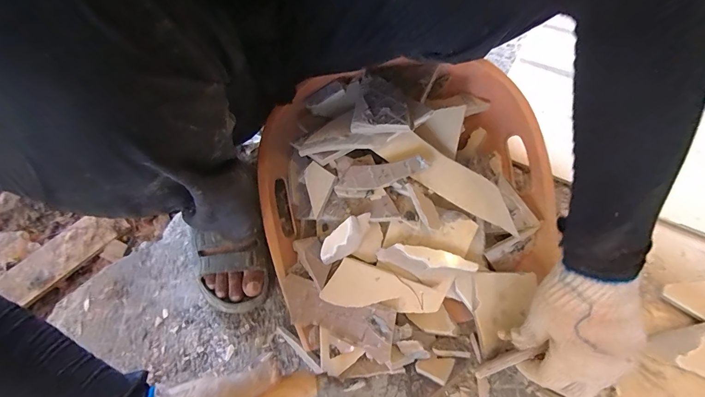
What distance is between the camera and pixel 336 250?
17.26 inches

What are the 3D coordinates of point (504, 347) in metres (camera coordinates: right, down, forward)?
(0.193, 0.189, 0.429)

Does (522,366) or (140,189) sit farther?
(522,366)

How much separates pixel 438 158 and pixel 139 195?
325mm

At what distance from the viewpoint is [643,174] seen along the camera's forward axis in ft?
0.837

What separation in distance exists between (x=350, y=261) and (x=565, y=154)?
20.41 inches

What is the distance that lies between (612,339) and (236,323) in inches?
17.85

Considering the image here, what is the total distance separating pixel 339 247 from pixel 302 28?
0.888 ft

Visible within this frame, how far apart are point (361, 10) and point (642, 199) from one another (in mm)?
314

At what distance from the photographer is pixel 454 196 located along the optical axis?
42.1cm

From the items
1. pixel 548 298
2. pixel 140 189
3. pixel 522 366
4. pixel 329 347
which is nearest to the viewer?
pixel 140 189

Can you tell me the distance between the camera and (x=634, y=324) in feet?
1.047

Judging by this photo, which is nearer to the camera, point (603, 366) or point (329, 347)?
point (603, 366)

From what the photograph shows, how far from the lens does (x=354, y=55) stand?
399mm

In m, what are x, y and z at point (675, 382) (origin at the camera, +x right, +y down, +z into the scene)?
(0.401, 0.229, 0.420)

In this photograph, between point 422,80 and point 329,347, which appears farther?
point 422,80

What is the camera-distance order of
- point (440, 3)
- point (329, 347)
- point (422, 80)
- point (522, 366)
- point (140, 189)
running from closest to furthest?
point (140, 189)
point (440, 3)
point (522, 366)
point (329, 347)
point (422, 80)

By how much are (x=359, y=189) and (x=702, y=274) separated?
504 mm

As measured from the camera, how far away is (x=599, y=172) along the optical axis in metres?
0.280

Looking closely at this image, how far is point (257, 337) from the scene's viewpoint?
48.8cm

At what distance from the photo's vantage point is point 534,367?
0.366 m

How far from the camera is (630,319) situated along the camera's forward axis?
1.041ft

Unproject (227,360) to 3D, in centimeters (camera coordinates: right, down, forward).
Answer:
(-17.6, 22.8, 47.6)
